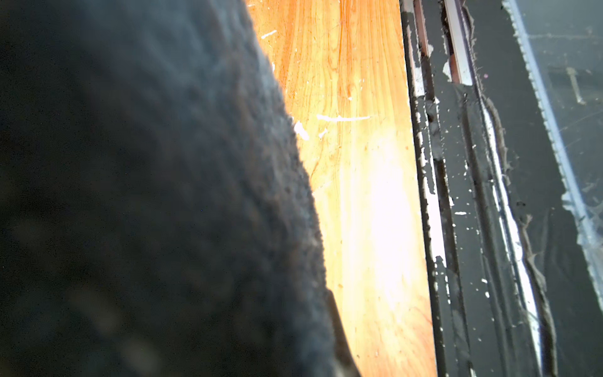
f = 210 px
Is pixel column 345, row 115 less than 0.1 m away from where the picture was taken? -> no
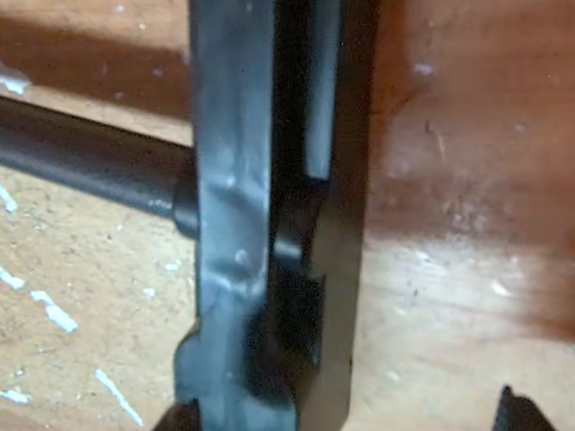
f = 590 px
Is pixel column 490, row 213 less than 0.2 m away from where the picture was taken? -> yes
